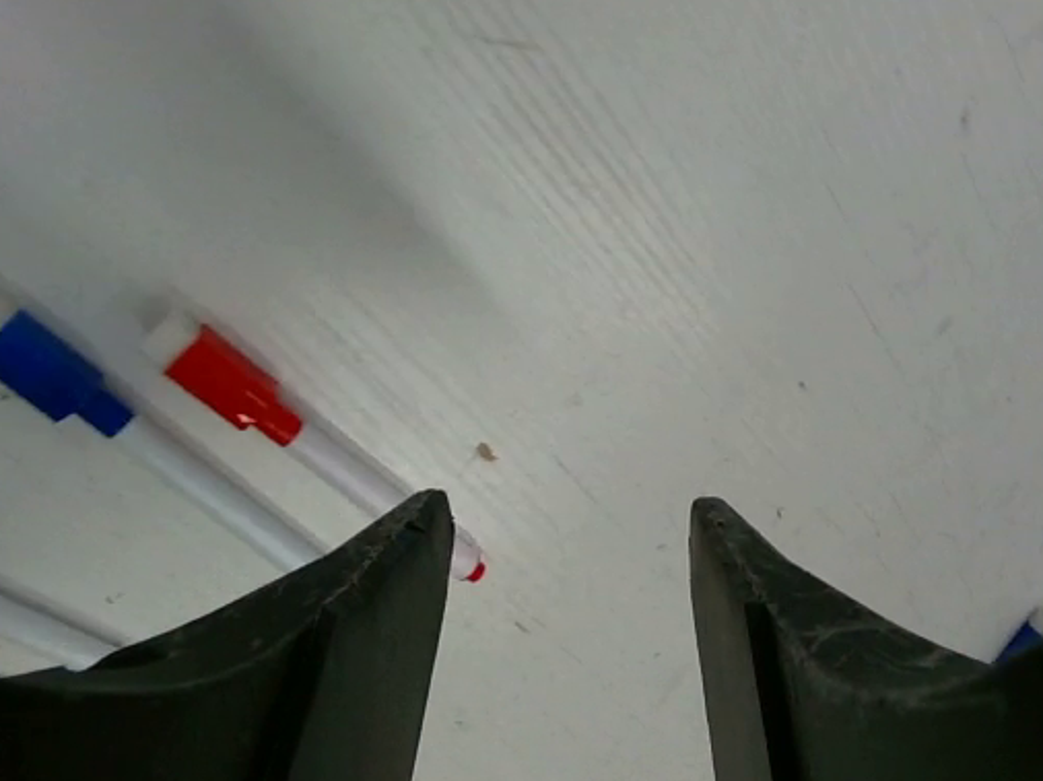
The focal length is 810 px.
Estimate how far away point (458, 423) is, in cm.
22.8
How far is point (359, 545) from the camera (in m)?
0.116
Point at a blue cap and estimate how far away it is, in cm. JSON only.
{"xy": [23, 353], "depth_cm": 17.7}
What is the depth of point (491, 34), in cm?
18.7
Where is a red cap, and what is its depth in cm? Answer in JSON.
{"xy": [211, 367], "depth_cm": 19.2}
